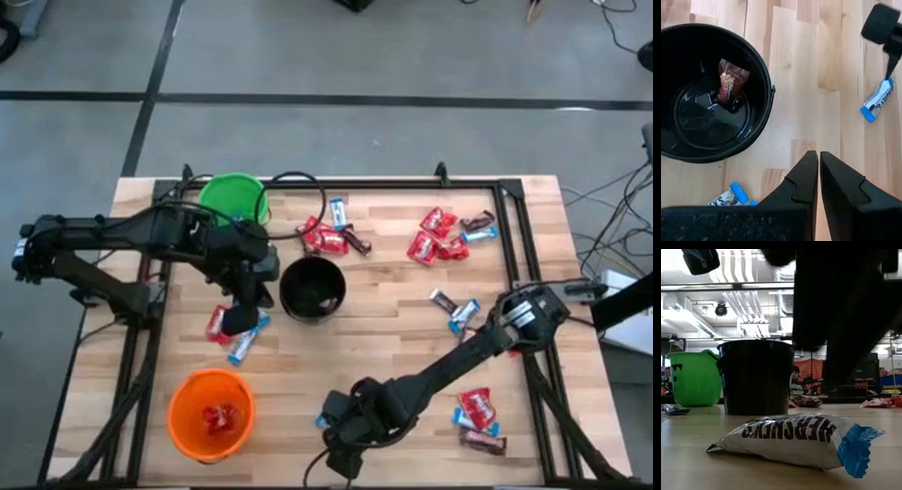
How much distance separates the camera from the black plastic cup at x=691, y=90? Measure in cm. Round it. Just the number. 34
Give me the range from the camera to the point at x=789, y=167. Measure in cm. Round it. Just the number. 35
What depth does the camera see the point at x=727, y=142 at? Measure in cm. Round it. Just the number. 33
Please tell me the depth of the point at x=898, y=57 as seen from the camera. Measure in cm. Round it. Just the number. 30
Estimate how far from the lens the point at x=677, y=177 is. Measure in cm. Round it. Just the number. 32
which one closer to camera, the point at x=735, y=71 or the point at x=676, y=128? point at x=735, y=71
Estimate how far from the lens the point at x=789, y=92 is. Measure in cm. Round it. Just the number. 37
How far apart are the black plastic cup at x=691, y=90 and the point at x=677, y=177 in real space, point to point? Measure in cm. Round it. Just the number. 13
